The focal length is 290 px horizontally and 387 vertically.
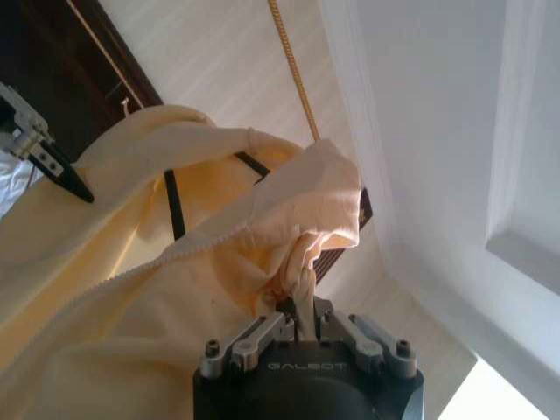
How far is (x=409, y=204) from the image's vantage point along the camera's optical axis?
104.05 inches

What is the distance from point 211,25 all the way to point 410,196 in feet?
6.451

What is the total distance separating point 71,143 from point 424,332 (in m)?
3.333

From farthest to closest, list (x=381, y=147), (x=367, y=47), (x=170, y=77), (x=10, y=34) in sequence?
(x=381, y=147) > (x=367, y=47) > (x=170, y=77) > (x=10, y=34)

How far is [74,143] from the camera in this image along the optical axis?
51.73 inches

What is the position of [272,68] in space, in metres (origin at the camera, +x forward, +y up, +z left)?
(1.796, 0.695, 0.079)

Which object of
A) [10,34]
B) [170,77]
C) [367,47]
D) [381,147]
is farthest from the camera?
[381,147]

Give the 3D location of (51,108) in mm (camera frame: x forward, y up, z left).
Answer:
(1223, 350, 1020)

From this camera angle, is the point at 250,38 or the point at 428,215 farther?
the point at 428,215

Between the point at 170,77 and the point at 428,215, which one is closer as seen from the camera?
the point at 170,77

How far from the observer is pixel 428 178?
223.8cm

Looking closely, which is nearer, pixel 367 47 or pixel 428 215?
pixel 367 47

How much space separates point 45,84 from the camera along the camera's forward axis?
1.187 meters

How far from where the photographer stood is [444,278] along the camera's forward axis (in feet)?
9.612

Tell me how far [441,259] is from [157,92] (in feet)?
8.700

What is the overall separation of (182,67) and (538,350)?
10.203 feet

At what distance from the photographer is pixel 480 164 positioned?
1.768 meters

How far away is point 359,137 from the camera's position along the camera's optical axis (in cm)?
241.9

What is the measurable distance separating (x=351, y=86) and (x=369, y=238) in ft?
4.602

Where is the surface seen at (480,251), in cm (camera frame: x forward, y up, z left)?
(223.8, -21.5, -154.5)

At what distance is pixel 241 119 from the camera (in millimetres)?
1807

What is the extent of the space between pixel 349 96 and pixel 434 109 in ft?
2.041

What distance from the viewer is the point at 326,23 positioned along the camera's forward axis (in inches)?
73.97
